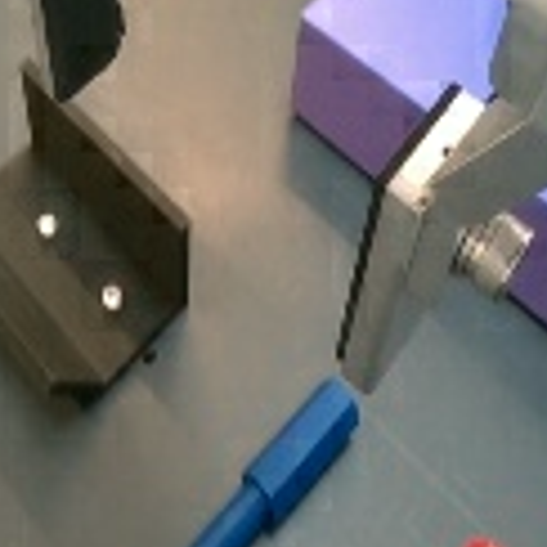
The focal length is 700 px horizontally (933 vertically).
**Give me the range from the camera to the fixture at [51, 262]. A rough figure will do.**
around 35 cm

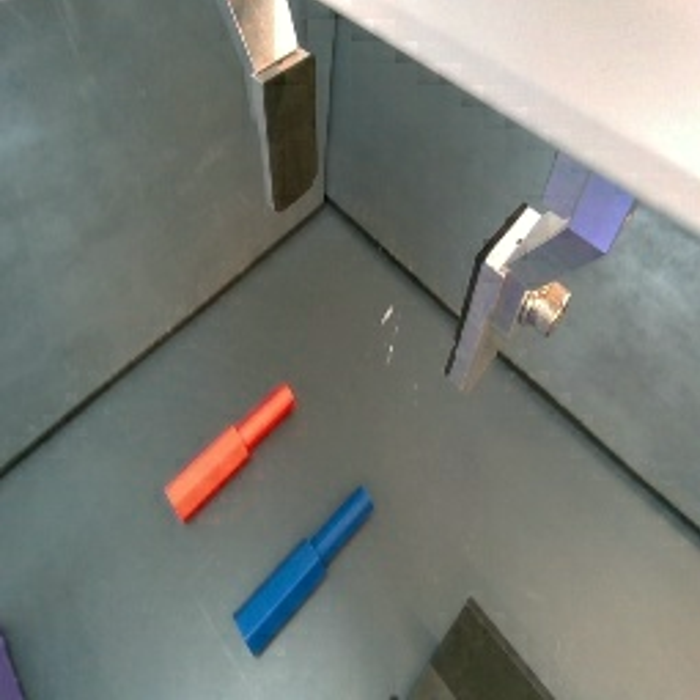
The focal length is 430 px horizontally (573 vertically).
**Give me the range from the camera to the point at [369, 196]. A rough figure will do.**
around 42 cm

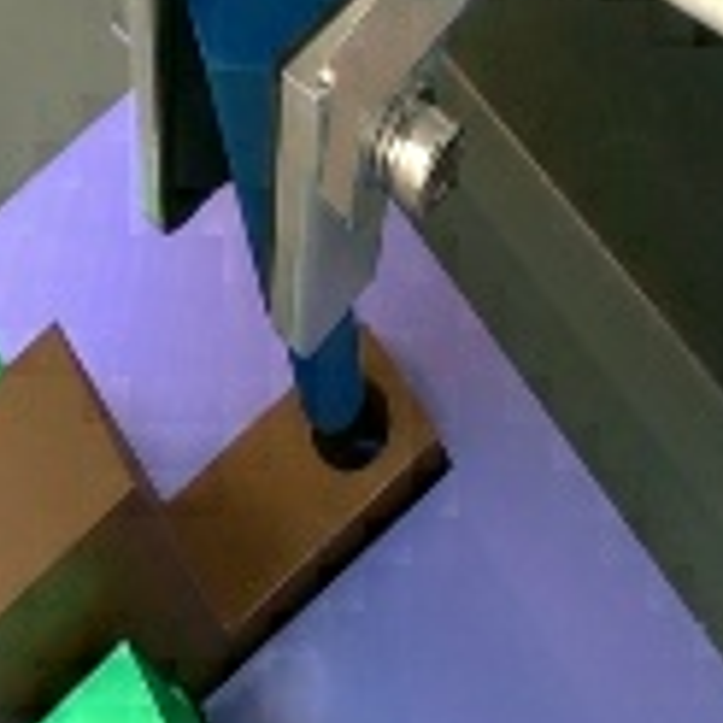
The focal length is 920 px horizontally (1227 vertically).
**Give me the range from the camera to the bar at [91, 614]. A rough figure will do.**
around 16 cm

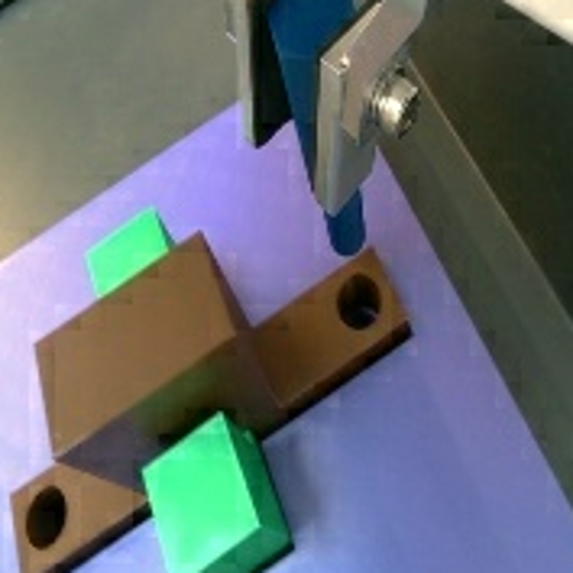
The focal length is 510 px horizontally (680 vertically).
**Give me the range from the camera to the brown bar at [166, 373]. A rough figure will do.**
around 15 cm

